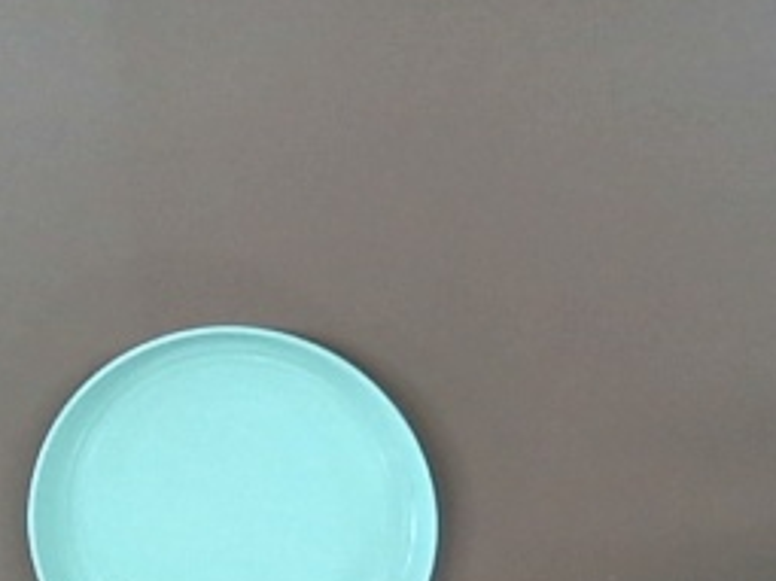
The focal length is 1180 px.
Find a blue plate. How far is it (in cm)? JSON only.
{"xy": [229, 515], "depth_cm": 59.3}
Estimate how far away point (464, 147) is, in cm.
56.3
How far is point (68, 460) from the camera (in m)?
0.577
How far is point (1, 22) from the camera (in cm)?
55.5
